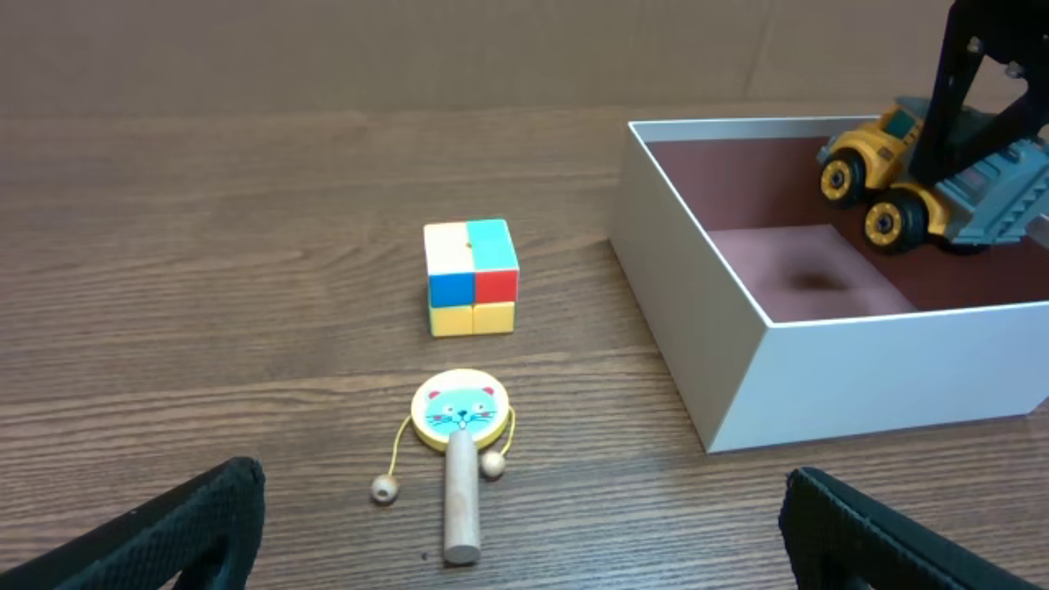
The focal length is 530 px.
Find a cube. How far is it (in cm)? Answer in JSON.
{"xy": [471, 256], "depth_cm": 29.8}
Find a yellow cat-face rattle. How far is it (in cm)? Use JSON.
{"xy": [461, 417], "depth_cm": 26.6}
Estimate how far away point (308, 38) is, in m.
0.51
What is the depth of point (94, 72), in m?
0.50
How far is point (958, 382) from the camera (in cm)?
24.6
